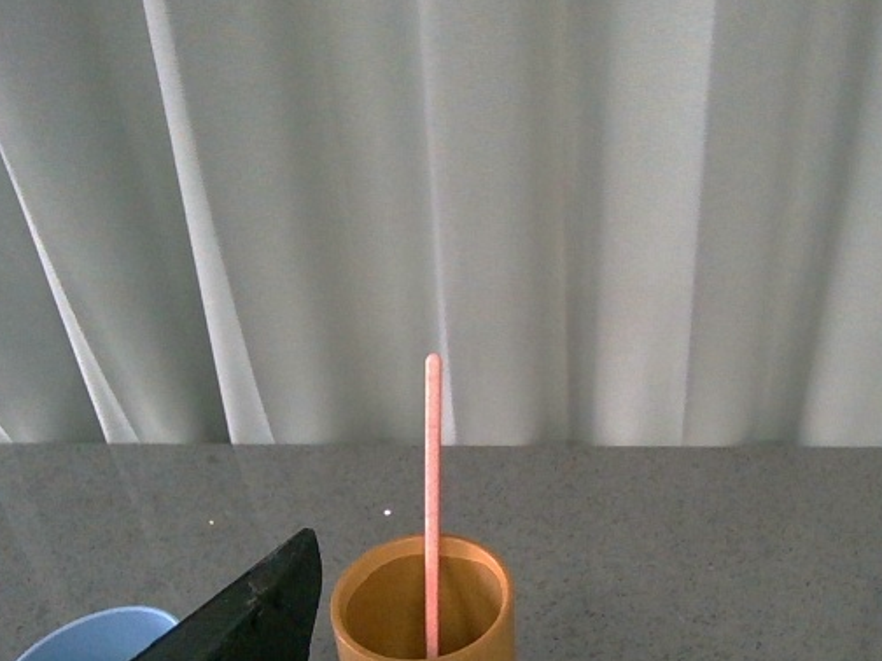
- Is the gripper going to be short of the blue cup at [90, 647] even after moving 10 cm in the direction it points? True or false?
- True
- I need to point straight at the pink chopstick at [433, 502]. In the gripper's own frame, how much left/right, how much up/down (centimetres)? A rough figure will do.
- You'd move 6 cm to the left and 14 cm down.
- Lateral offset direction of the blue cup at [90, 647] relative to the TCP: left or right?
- Left!
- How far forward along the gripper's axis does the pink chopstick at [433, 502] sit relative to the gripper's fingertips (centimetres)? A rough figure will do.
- Estimated 19 cm.
